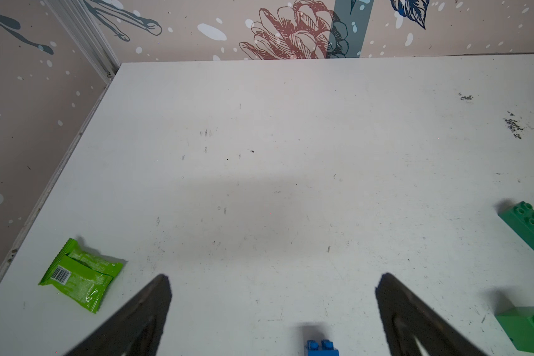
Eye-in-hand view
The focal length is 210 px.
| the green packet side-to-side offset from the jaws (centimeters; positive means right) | -23.8 |
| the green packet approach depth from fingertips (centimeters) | 11.3 |
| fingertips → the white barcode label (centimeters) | 32.0 |
